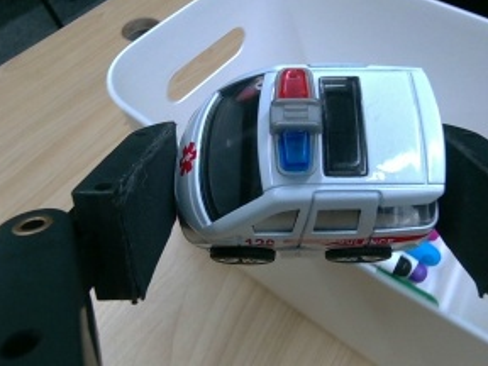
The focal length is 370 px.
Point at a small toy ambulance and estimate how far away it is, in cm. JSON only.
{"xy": [310, 165], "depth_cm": 8.2}
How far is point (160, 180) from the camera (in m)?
0.091
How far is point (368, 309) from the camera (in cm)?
16.2
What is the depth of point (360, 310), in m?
0.171
